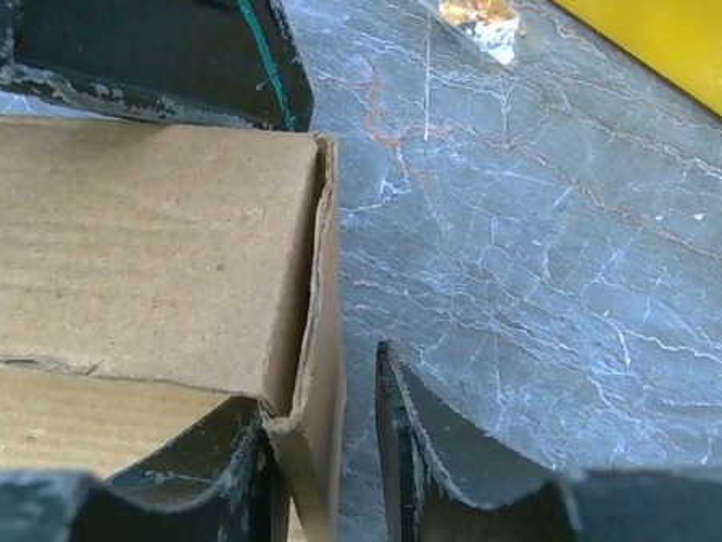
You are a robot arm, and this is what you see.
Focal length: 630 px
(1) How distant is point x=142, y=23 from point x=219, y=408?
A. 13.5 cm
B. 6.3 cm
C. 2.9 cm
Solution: B.
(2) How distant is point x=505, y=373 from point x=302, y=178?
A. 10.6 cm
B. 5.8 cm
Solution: A.
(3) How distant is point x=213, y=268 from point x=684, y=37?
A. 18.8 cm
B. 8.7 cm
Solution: A.
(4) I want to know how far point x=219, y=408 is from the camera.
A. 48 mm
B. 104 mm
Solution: B.
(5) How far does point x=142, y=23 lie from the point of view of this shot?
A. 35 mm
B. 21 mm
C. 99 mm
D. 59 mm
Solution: C.
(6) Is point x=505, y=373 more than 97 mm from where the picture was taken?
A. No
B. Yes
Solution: B.
